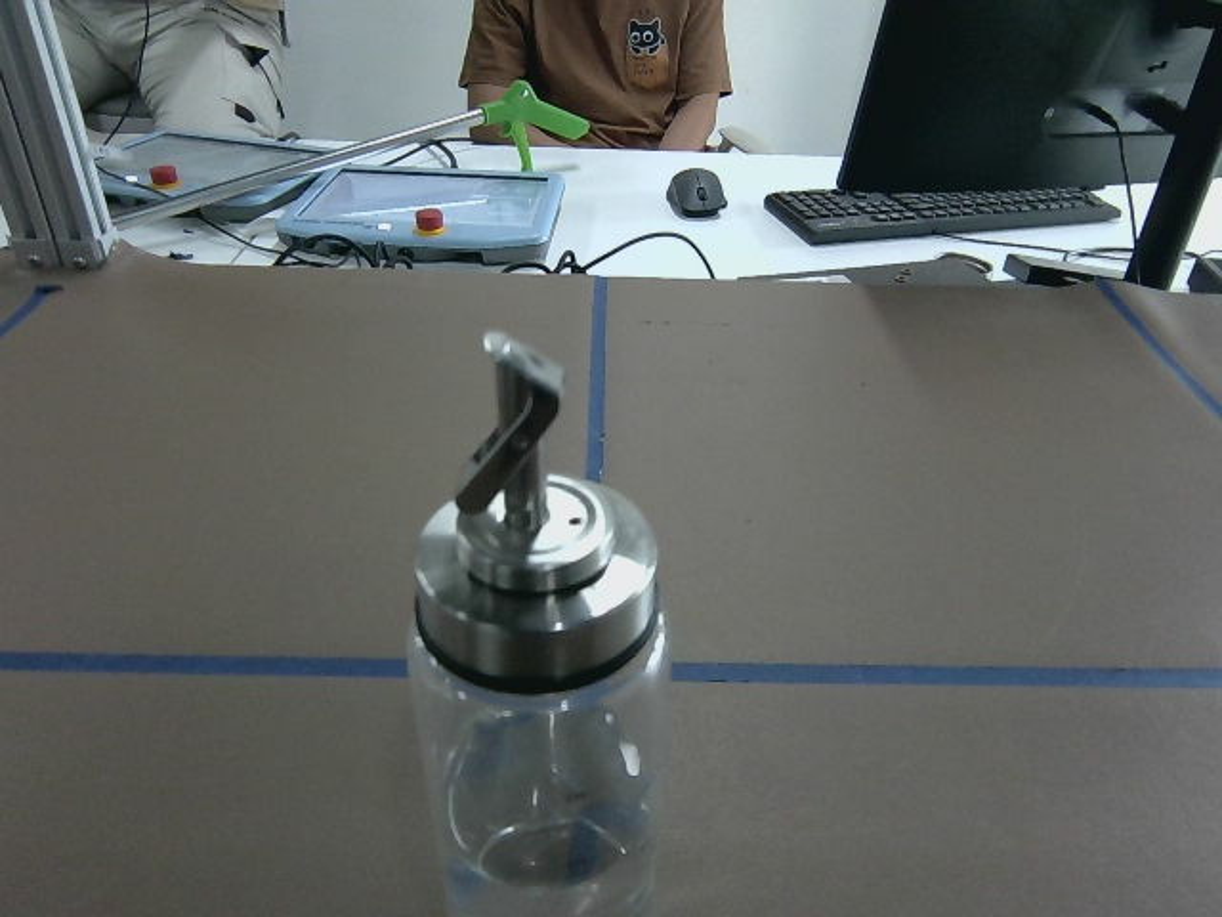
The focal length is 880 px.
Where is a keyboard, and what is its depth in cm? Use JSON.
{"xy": [938, 211], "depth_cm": 109.5}
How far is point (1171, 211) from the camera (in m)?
0.759
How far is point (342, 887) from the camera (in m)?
0.292
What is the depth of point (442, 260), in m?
0.956
